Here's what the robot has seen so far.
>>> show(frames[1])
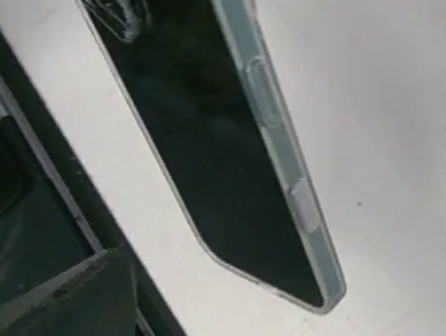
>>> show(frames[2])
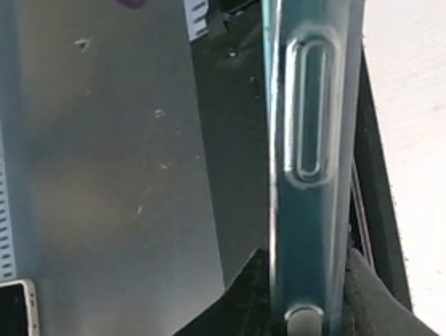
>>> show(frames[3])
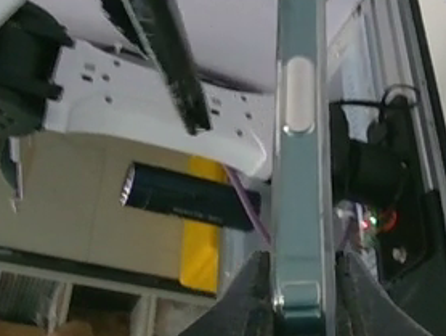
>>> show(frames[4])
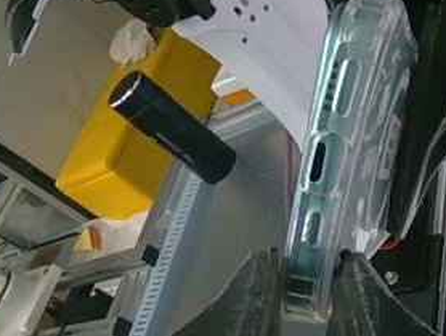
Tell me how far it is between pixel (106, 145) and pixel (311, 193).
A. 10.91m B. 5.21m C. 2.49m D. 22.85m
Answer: C
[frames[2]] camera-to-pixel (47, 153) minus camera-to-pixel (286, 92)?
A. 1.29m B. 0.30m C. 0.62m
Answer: C
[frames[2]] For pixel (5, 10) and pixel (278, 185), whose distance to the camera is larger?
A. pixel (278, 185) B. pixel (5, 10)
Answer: B
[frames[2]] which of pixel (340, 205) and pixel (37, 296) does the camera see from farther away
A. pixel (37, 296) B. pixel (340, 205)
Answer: A
